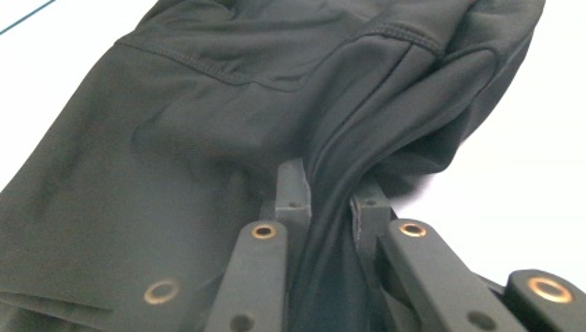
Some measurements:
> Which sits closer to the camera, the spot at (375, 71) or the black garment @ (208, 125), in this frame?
spot at (375, 71)
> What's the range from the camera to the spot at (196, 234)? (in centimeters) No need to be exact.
14
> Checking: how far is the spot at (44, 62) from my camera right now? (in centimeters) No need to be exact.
23
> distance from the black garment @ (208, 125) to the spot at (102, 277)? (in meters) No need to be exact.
0.09
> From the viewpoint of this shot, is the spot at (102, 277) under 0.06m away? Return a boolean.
false
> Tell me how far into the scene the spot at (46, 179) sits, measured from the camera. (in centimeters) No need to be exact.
17
